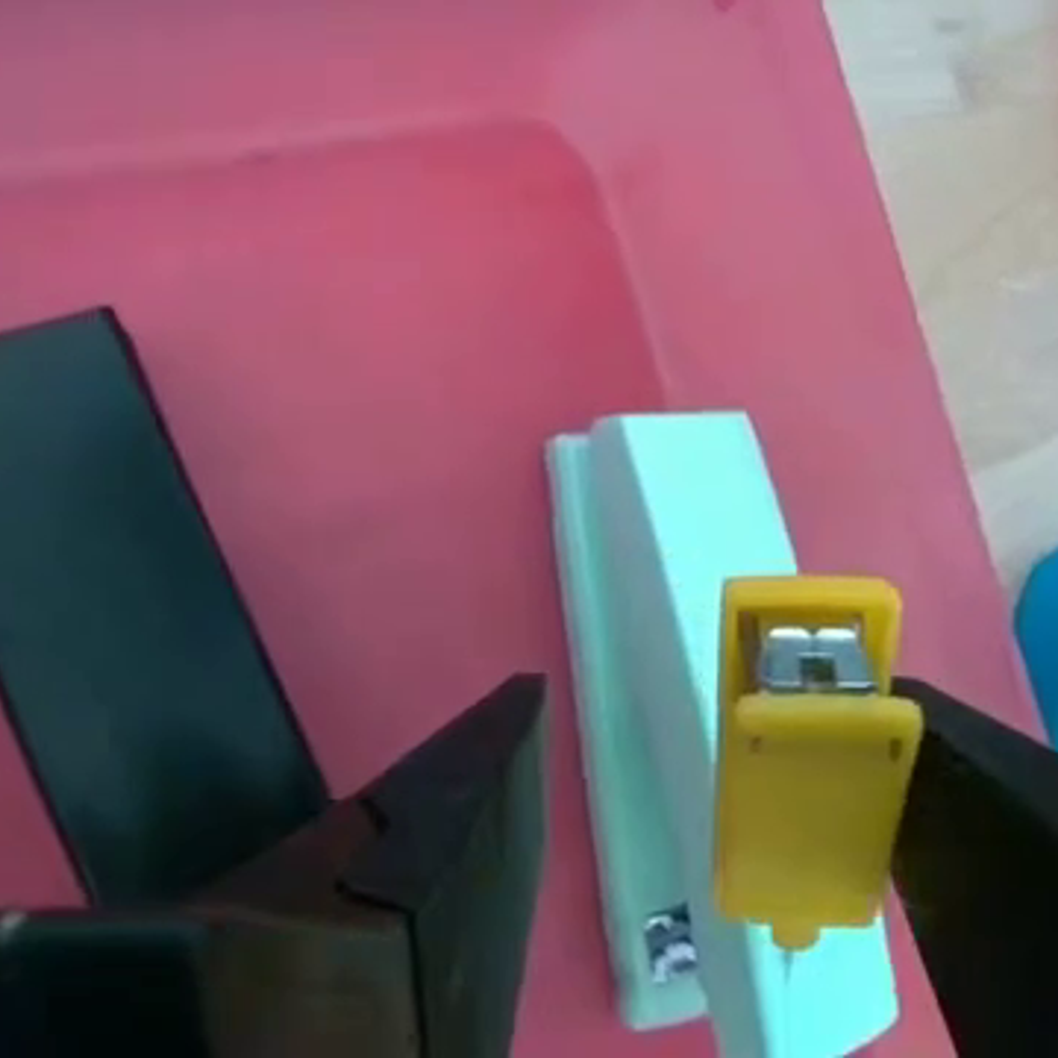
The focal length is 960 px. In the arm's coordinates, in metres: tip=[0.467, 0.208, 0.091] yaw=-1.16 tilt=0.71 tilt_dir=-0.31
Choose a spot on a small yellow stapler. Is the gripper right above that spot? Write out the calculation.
Small yellow stapler: at (803, 733)
Going straight down, the gripper lands at: (704, 705)
Error right in the image ~ -0.004 m
Error up in the image ~ -0.002 m
Image right, in the arm's axes = (cos(yaw), sin(yaw)) = (cos(-1.16), sin(-1.16)) = (0.399, -0.917)
Image up, in the arm's axes = (-sin(yaw), cos(yaw)) = (0.917, 0.399)
Move = error right * image right + error up * image up = -0.004 * (0.399, -0.917) + (-0.002) * (0.917, 0.399) = (-0.003, 0.003) m
Goal = tip + move = (0.467, 0.208) + (-0.003, 0.003) = (0.464, 0.211) m
Length of the move = sqrt((-0.003)**2 + 0.003**2) = 0.004 m
Lined up (within 0.02 m)? 0.004 < 0.02, so yes
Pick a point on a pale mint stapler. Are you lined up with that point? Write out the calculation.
Pale mint stapler: at (639, 648)
Going straight down, the gripper lands at: (704, 705)
Error right in the image ~ 0.025 m, ignoring height (the point only appears left of the landing spot because of the viewpoint)
Error up in the image ~ 0.010 m
Image right, in the arm's axes = (cos(yaw), sin(yaw)) = (cos(-1.16), sin(-1.16)) = (0.399, -0.917)
Image up, in the arm's axes = (-sin(yaw), cos(yaw)) = (0.917, 0.399)
Move = error right * image right + error up * image up = 0.025 * (0.399, -0.917) + 0.010 * (0.917, 0.399) = (0.019, -0.019) m
Goal = tip + move = (0.467, 0.208) + (0.019, -0.019) = (0.486, 0.189) m
Length of the move = sqrt(0.019**2 + (-0.019)**2) = 0.027 m
Lined up (within 0.02 m)? 0.027 >= 0.02, so no
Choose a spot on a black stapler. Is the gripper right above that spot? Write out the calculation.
Black stapler: at (95, 589)
Going straight down, the gripper lands at: (704, 705)
Error right in the image ~ -0.063 m
Error up in the image ~ 0.015 m
Image right, in the arm's axes = (cos(yaw), sin(yaw)) = (cos(-1.16), sin(-1.16)) = (0.399, -0.917)
Image up, in the arm's axes = (-sin(yaw), cos(yaw)) = (0.917, 0.399)
Move = error right * image right + error up * image up = -0.063 * (0.399, -0.917) + 0.015 * (0.917, 0.399) = (-0.011, 0.064) m
Goal = tip + move = (0.467, 0.208) + (-0.011, 0.064) = (0.456, 0.272) m
Length of the move = sqrt((-0.011)**2 + 0.064**2) = 0.065 m
Lined up (within 0.02 m)? 0.065 >= 0.02, so no
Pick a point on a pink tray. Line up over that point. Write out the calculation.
Pink tray: at (110, 177)
Going straight down, the gripper lands at: (704, 705)
Error right in the image ~ -0.066 m
Error up in the image ~ 0.093 m
Image right, in the arm's axes = (cos(yaw), sin(yaw)) = (cos(-1.16), sin(-1.16)) = (0.399, -0.917)
Image up, in the arm's axes = (-sin(yaw), cos(yaw)) = (0.917, 0.399)
Move = error right * image right + error up * image up = -0.066 * (0.399, -0.917) + 0.093 * (0.917, 0.399) = (0.059, 0.098) m
Goal = tip + move = (0.467, 0.208) + (0.059, 0.098) = (0.526, 0.306) m
Length of the move = sqrt(0.059**2 + 0.098**2) = 0.114 m
Lined up before the move (within 0.02 m)? 0.114 >= 0.02, so no
